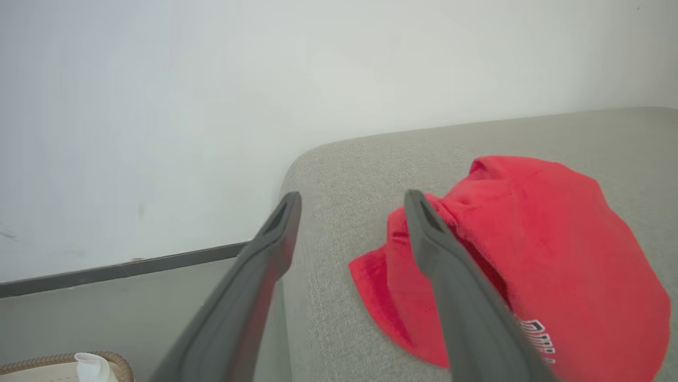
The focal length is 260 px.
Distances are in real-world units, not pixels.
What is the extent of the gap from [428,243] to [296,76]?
1.353 ft

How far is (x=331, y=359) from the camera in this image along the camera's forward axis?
0.201 m

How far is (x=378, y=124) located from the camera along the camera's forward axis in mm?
517

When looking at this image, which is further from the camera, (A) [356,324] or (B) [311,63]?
(B) [311,63]

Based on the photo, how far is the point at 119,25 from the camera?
340mm

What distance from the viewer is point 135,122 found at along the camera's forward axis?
42.1 cm

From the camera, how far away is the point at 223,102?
432 mm

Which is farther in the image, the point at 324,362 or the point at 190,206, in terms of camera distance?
the point at 190,206

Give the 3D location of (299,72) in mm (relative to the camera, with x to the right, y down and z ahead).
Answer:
(-66, -188, 427)

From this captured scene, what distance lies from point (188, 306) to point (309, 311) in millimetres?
464

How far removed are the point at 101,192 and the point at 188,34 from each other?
0.350m

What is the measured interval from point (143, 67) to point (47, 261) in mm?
530

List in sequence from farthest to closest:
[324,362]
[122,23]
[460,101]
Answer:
[460,101] → [122,23] → [324,362]

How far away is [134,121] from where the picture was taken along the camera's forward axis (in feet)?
1.375

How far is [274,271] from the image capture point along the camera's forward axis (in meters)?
0.080

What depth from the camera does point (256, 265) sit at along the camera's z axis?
7.4 cm

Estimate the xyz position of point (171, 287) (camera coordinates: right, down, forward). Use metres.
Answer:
(-0.392, 0.232, 0.600)

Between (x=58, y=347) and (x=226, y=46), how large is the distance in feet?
2.194

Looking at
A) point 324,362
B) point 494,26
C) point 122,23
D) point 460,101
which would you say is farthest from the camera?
point 460,101

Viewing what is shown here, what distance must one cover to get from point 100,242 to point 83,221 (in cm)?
6.7

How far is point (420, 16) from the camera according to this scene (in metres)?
0.410

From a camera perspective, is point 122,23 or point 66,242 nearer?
point 122,23

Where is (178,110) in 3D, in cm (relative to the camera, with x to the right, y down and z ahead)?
(-26.3, -12.7, 42.4)
